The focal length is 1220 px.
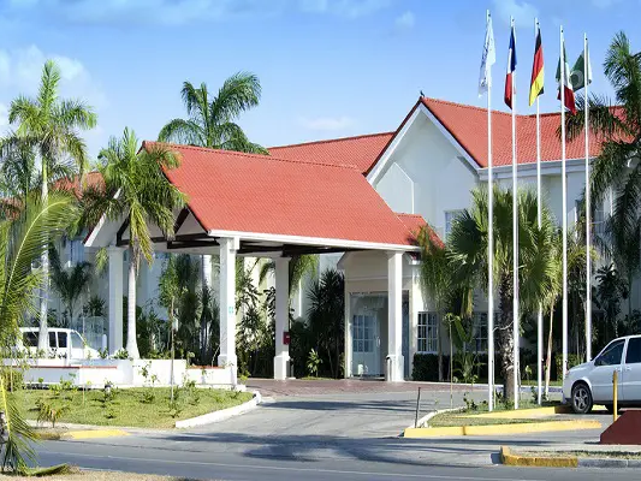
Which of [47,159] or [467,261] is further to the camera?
[47,159]

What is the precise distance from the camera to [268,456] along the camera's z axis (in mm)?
20194

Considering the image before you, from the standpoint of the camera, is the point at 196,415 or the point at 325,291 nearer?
the point at 196,415

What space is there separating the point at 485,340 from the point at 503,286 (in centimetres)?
1268

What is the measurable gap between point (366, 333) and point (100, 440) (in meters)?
18.7

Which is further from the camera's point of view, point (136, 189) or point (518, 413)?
point (136, 189)

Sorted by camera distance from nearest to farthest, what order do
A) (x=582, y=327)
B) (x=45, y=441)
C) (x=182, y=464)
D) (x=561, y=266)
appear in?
(x=182, y=464) < (x=45, y=441) < (x=561, y=266) < (x=582, y=327)

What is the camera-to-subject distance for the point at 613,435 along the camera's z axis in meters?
19.3

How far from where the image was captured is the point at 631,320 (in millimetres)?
36398

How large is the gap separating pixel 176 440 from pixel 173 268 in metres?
25.5

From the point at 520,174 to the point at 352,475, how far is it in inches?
938

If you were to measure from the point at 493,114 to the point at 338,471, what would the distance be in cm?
2942

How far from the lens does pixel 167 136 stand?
1710 inches

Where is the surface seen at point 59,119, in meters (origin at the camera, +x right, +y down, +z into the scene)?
(-8.27, -3.83, 38.65)

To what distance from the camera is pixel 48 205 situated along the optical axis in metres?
16.3

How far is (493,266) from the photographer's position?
26423 millimetres

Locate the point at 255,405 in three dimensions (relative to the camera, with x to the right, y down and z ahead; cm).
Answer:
(-154, 393, 2905)

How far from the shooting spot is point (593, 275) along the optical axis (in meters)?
37.0

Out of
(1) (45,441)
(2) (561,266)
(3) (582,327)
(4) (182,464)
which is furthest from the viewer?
(3) (582,327)

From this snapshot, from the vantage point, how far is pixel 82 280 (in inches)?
2119

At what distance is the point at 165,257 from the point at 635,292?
72.9 feet

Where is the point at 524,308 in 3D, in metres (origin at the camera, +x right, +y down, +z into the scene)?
(4.74, 1.58, 28.40)

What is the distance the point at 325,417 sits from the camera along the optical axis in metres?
26.3
